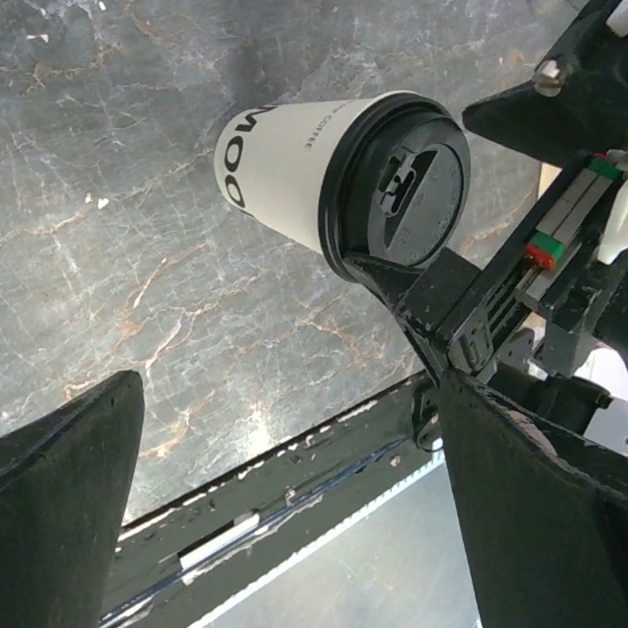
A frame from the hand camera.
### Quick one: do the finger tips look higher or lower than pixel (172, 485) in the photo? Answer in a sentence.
In the photo, the finger tips appear higher than pixel (172, 485).

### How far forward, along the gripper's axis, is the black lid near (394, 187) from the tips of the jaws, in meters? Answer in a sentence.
Only counting the approach direction, the black lid near (394, 187) is forward of the fingertip plane by 0.119 m.

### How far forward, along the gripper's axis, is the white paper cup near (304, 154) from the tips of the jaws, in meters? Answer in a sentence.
Only counting the approach direction, the white paper cup near (304, 154) is forward of the fingertip plane by 0.138 m.

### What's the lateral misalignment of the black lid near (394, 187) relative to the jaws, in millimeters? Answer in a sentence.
The lateral move that lines the hand up with the black lid near (394, 187) is 45 mm right.

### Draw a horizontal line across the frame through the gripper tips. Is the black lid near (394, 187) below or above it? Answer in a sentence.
The black lid near (394, 187) appears above the gripper tips in the frame.

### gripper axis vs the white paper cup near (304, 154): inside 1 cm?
Nope.

